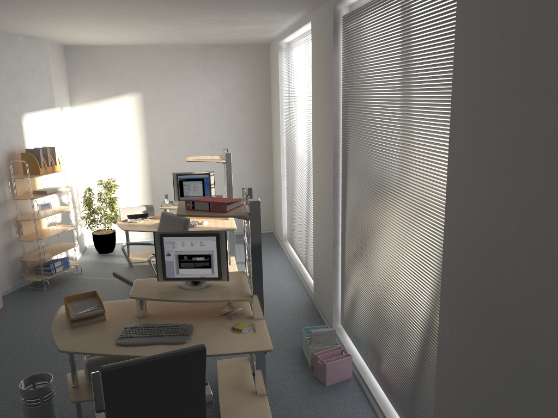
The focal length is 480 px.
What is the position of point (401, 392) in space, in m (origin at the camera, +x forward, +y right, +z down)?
(3.20, 0.81, 1.22)

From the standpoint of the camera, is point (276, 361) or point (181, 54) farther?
point (181, 54)

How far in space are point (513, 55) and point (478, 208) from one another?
2.05 ft

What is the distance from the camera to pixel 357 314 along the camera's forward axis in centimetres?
406

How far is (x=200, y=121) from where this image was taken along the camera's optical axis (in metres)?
7.50

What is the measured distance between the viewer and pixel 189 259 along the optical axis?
343 centimetres

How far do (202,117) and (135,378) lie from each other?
18.7 feet

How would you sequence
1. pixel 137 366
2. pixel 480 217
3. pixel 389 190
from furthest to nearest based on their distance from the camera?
pixel 389 190 → pixel 137 366 → pixel 480 217

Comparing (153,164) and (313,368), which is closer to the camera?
(313,368)

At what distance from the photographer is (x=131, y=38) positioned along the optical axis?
247 inches

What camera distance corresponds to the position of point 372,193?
351cm

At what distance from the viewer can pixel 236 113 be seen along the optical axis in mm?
7563

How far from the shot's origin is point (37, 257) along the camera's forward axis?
5.84 meters

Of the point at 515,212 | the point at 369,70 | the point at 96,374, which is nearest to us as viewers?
the point at 515,212

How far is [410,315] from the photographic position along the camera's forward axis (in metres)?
2.98

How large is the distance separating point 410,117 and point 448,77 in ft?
1.53

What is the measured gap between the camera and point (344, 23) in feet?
12.9

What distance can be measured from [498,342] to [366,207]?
1804 millimetres

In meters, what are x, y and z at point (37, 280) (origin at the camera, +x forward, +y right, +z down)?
(5.80, -2.90, 0.85)

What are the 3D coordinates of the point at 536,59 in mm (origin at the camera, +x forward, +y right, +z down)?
(1647, 877, -510)

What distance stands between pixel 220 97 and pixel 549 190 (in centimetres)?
634

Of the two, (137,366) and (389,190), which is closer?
(137,366)

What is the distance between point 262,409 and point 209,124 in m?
5.11
